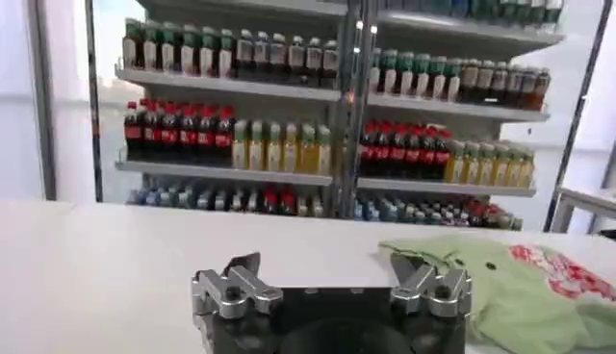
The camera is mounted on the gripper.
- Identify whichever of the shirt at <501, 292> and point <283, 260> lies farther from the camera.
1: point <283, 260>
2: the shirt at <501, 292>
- 1
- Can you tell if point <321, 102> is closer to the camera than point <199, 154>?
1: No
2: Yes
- 1
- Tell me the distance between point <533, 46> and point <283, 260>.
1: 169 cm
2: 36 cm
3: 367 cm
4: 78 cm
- 1
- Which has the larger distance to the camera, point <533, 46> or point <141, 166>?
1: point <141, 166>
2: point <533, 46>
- 2
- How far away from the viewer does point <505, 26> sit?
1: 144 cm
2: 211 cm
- 1
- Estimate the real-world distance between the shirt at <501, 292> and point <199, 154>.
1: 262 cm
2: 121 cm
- 2
